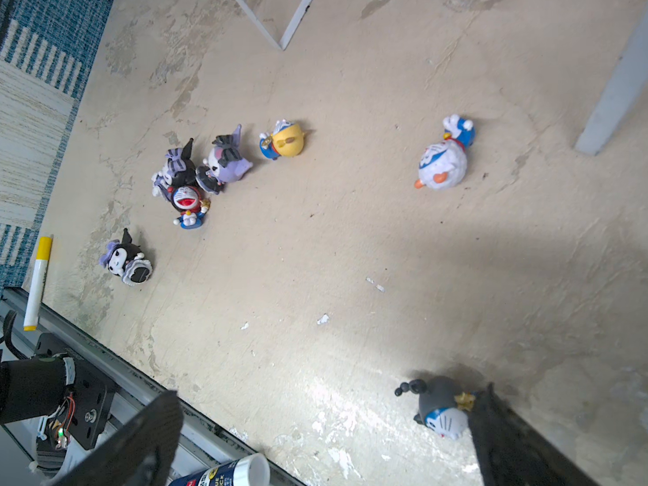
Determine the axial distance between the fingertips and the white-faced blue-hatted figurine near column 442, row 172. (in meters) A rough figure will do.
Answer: 0.12 m.
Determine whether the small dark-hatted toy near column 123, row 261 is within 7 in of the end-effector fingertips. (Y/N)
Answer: N.
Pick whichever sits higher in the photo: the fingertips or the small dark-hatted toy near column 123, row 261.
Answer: The small dark-hatted toy near column 123, row 261.
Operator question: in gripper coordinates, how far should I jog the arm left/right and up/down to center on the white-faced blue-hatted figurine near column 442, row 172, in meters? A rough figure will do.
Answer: 0.07 m right, then 0.04 m up.
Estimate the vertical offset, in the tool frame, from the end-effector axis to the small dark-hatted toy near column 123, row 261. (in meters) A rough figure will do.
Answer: 0.08 m down.
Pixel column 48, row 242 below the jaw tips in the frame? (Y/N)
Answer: N.
